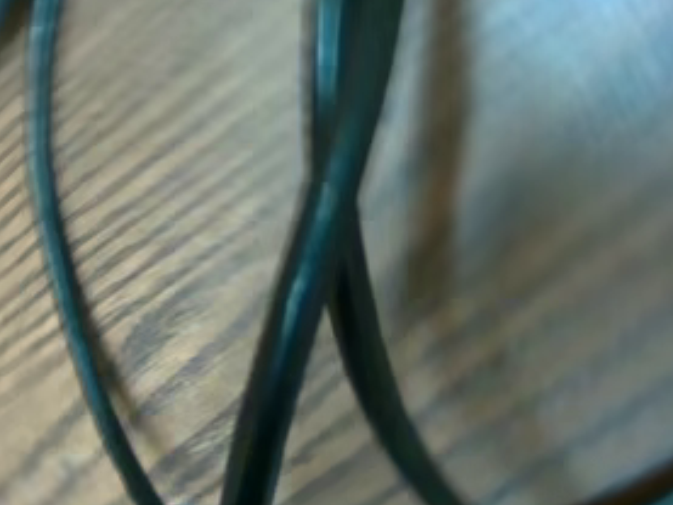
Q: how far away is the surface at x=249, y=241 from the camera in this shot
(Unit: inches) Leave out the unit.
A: 6.2
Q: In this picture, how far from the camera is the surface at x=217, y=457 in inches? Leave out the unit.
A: 6.4
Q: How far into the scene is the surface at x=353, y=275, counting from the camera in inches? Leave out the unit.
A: 6.0
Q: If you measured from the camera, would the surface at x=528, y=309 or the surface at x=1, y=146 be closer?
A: surface at x=528, y=309
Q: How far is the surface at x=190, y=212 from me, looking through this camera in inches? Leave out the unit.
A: 6.3
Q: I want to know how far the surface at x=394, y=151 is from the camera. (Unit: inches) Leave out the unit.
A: 5.9
